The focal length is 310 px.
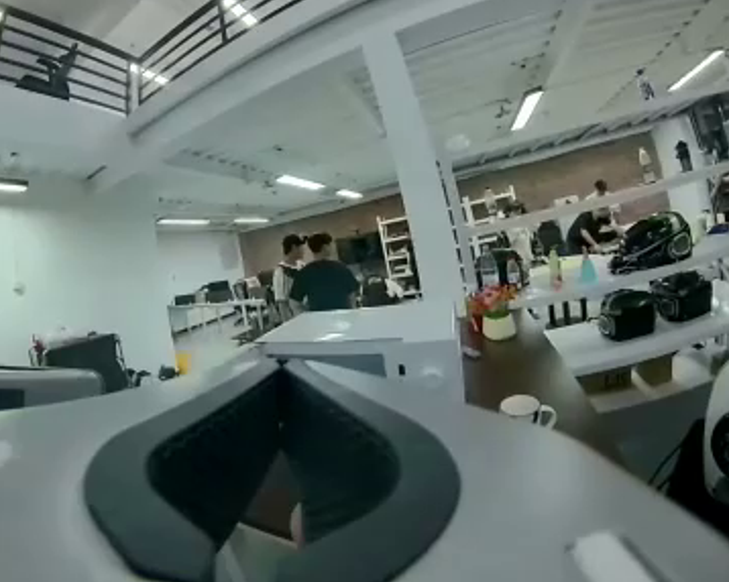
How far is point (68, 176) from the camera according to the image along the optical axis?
2254 mm

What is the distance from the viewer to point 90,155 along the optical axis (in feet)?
5.86

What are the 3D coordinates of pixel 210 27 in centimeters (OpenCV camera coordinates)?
(-126.0, -230.8, 183.1)

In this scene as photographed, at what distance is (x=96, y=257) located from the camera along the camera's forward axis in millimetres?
2672

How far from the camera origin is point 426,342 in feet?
1.79

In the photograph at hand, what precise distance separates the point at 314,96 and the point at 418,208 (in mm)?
1584

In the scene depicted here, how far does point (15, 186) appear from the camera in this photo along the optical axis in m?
1.44

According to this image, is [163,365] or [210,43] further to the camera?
[163,365]

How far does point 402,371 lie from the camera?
603mm

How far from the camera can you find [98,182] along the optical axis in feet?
8.05

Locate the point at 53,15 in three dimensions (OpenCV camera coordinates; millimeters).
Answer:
(-4353, -3866, 1782)

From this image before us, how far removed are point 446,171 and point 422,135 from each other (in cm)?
22.4

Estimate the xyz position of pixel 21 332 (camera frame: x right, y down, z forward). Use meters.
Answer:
(-3.181, 0.635, 1.866)

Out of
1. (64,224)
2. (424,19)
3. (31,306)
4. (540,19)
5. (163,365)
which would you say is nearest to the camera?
(424,19)

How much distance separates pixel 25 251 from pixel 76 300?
30.24 inches

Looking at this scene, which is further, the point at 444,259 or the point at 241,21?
the point at 241,21

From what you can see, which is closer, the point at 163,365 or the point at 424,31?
the point at 424,31

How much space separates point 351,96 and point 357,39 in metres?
0.74

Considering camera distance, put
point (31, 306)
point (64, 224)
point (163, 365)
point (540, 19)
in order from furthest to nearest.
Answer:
point (163, 365), point (64, 224), point (31, 306), point (540, 19)

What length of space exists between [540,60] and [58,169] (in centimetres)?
513.3

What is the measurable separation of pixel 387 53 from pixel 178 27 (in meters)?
2.16

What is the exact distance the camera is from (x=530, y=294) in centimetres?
164.5

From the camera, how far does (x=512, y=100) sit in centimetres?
316.3
